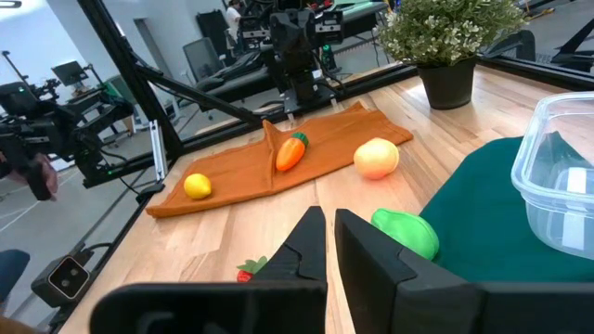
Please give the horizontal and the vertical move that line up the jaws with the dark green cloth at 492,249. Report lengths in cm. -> Right: 15 cm; down: 9 cm
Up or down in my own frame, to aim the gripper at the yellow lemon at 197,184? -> Down
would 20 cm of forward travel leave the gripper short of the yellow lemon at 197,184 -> Yep
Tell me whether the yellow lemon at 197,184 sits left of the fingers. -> Yep
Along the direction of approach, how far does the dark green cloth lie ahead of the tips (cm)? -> 12 cm
